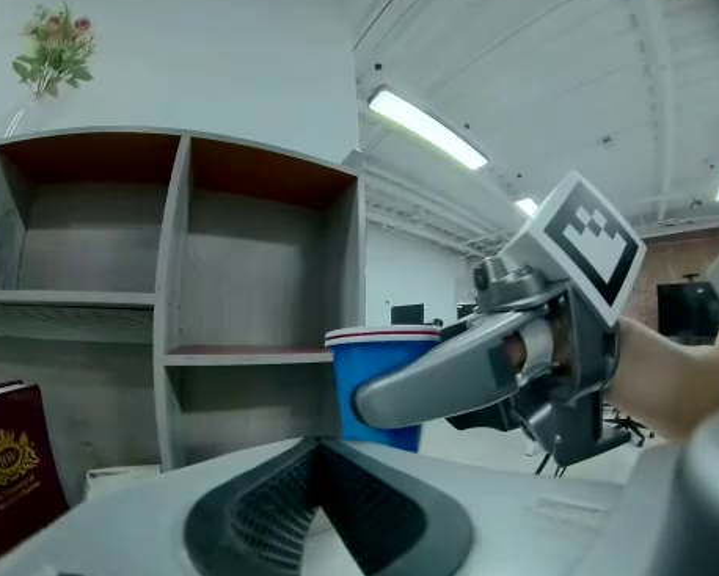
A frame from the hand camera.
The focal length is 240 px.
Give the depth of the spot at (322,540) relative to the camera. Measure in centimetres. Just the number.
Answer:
22.5
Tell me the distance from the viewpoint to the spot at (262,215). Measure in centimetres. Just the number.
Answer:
40.4
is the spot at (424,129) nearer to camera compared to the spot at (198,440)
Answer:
No.
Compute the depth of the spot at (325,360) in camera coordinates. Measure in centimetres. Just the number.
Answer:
29.4
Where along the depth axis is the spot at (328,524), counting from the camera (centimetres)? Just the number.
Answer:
25.9
